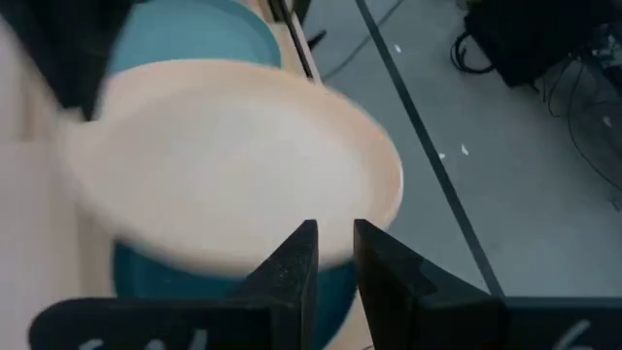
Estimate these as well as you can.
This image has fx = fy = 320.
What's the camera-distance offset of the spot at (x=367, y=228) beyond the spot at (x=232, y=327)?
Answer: Around 6.2 cm, I think.
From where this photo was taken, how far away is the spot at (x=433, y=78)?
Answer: The camera is 186.1 cm from the spot at (x=433, y=78).
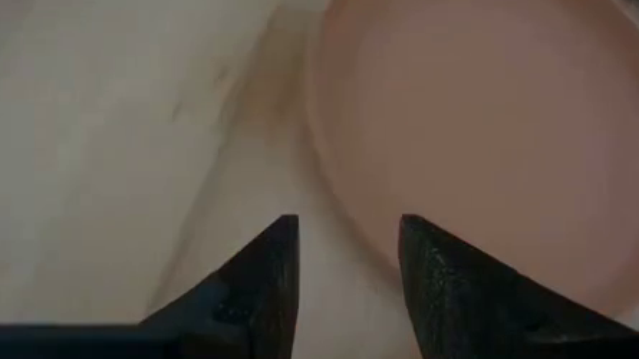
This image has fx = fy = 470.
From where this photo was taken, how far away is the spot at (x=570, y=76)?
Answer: The camera is 24.7 cm from the spot at (x=570, y=76).
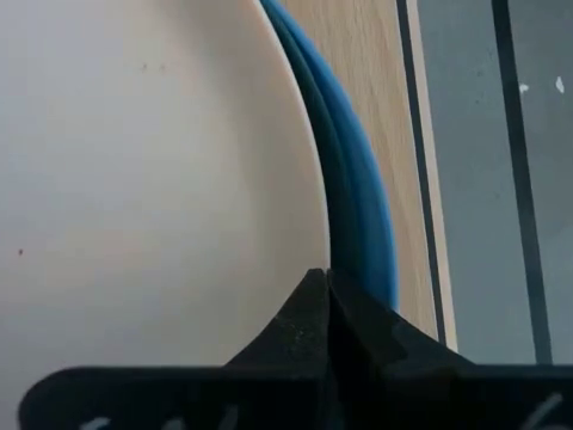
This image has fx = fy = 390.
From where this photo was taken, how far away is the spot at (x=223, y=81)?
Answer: The camera is 13.5 cm from the spot at (x=223, y=81).
